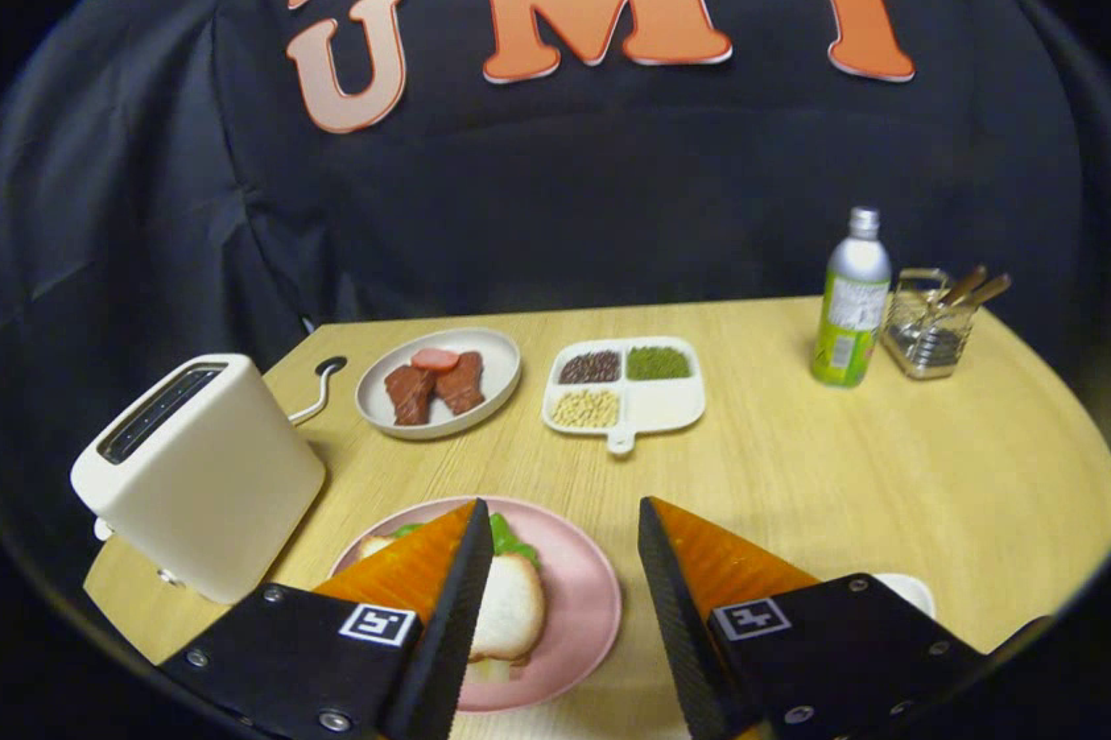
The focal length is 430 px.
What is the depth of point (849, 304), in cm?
32.9
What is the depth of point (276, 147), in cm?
74.8
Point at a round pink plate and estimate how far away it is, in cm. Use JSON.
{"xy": [578, 575], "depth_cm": 23.8}
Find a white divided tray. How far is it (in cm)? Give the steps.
Location: (660, 408)
Opposite edges: (543, 401), (703, 390)
Apparent size = sqrt((703 - 543)^2 + (401 - 390)^2) = 160 px
True size: about 16.3 cm
Distance from the camera = focal length * true size / apparent size = 430 * 16.3 / 160 = 43.8 cm
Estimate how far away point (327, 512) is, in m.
0.33
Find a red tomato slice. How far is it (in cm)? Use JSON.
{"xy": [430, 358], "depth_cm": 51.3}
